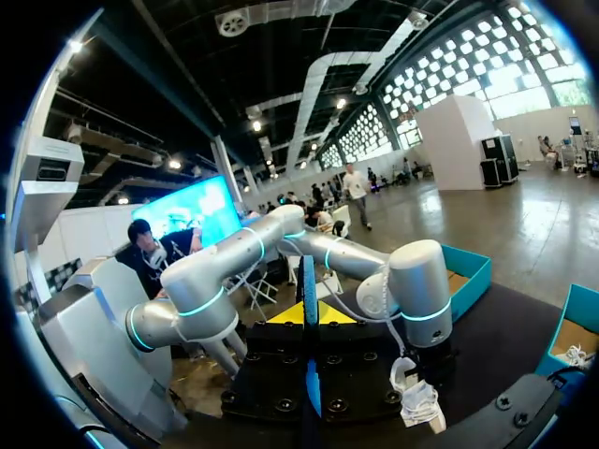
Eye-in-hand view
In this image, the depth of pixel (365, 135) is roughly 7.522 m.
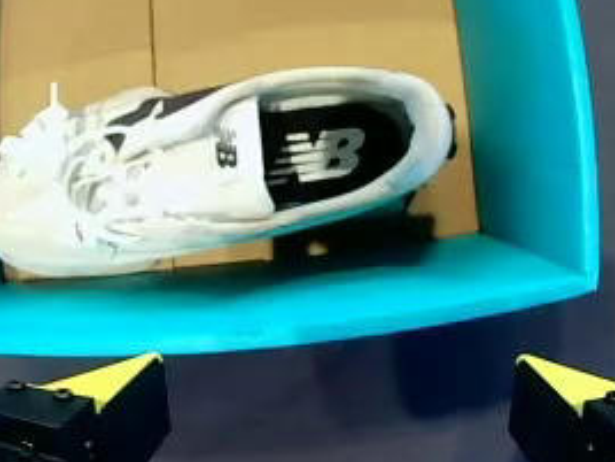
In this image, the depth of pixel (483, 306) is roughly 0.187 m.
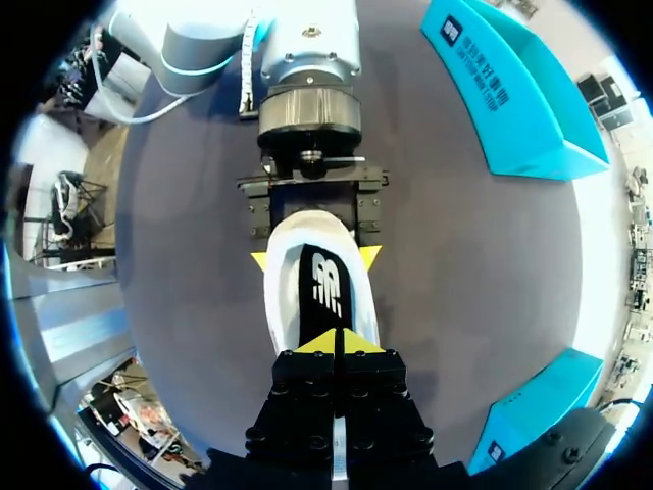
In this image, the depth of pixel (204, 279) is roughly 0.234 m.
